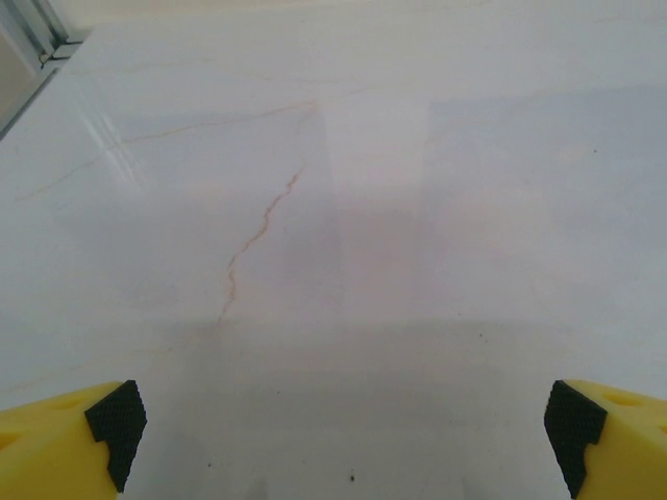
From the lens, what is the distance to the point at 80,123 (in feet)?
0.896

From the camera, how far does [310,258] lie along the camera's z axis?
18.8 centimetres

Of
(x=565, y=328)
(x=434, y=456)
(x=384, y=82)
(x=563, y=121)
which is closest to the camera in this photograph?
(x=434, y=456)

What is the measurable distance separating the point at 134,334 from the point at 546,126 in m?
0.236

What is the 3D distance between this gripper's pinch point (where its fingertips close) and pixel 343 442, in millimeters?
55

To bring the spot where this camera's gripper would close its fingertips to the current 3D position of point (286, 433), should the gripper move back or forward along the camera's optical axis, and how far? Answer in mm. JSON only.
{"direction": "forward", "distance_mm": 49}

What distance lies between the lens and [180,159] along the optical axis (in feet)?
0.786

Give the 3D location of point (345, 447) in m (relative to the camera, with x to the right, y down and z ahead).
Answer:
(0.004, 0.067, 0.138)

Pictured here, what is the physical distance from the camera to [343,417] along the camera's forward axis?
144 millimetres

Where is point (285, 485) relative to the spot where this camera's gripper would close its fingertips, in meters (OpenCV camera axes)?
(-0.017, 0.042, 0.038)

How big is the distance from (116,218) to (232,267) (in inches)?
3.05

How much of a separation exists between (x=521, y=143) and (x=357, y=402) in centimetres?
16.5

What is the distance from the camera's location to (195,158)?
0.784ft

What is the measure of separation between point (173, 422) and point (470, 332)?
116 millimetres

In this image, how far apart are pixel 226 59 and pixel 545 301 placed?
27.6cm

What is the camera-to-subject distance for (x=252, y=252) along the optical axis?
0.193 m

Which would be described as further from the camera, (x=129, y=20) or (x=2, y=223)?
(x=129, y=20)

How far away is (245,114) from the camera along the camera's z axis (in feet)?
0.860

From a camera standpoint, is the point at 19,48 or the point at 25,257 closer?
the point at 25,257

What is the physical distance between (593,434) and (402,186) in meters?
0.151

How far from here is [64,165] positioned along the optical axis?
0.246 meters

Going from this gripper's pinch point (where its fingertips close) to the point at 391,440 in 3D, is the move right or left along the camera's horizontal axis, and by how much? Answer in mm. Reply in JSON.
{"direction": "right", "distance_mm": 18}

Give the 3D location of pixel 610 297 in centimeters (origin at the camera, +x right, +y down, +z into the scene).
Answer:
(11.0, 1.9, 16.2)

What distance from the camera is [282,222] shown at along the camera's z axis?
20.3cm

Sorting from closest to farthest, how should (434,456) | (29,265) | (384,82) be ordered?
(434,456), (29,265), (384,82)

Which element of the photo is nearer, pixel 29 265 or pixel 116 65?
pixel 29 265

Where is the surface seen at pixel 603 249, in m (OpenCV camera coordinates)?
(0.117, 0.000, 0.176)
